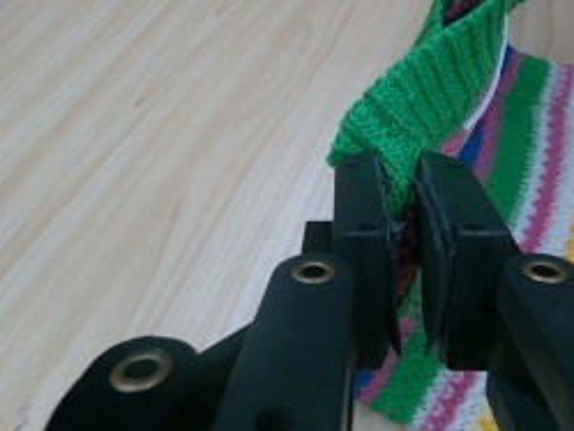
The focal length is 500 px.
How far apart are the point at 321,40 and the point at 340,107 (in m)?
0.05

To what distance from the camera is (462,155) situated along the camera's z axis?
19.5 centimetres

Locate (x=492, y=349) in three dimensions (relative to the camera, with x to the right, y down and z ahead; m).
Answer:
(0.033, 0.022, 0.077)

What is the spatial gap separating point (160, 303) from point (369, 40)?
0.17m

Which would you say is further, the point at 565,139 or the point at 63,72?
the point at 63,72

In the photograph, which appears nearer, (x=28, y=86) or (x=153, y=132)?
(x=153, y=132)

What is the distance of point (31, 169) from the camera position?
0.904ft

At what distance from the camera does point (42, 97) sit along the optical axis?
0.31 m

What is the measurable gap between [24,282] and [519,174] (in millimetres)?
214

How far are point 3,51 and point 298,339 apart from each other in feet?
1.17

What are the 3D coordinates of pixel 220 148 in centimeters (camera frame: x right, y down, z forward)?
(-3.1, -3.2, 24.6)

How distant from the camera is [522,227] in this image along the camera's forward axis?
0.17 m

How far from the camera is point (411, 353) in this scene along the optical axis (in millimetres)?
162

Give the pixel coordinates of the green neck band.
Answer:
[439,88]

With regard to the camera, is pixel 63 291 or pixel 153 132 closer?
pixel 63 291

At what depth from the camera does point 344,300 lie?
2.62 inches

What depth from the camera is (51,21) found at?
1.145 ft

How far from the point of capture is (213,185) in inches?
9.22
